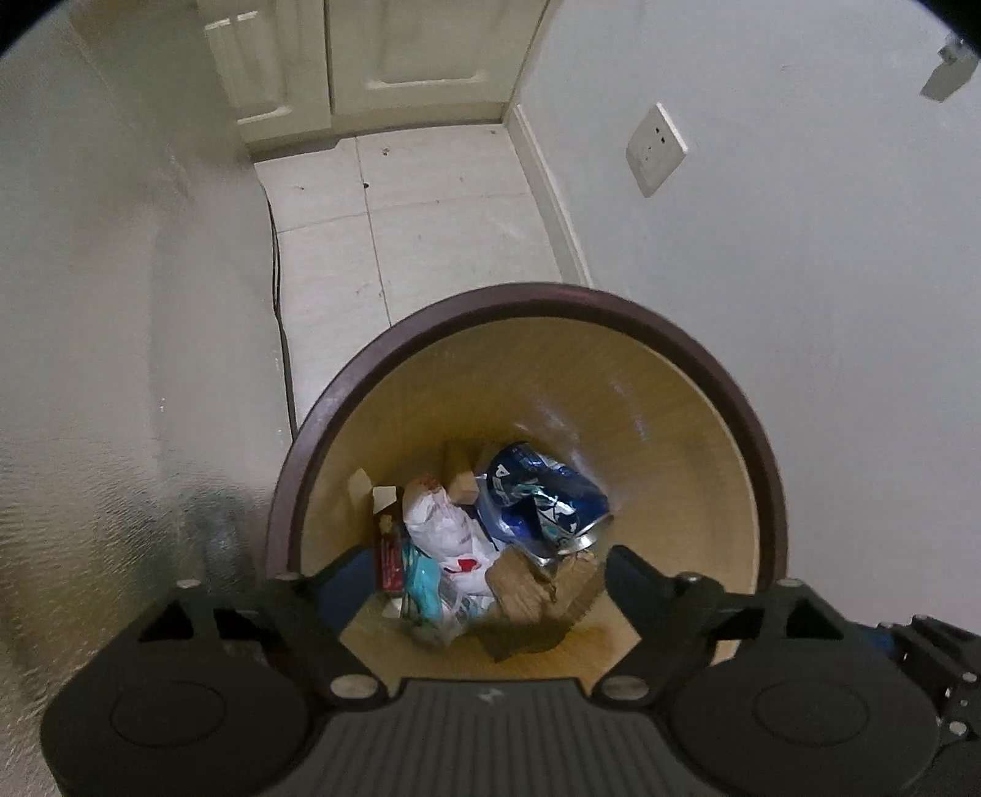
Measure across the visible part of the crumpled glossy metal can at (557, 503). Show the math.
Physical span: about 10.5 cm
Opposite edges: (496, 454), (598, 536)
Span in the image = sqrt((598 - 496)^2 + (536 - 454)^2) = 131 px
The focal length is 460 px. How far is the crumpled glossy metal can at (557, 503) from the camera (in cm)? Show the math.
Depth = focal length * physical span / span in the image = 460 * 10.5 / 131 = 36.9 cm
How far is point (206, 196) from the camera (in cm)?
36.7
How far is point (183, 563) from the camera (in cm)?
24.8
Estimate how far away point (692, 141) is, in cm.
38.0
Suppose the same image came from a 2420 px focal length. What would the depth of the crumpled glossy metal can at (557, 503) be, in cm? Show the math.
Depth = focal length * physical span / span in the image = 2420 * 10.5 / 131 = 194.0 cm
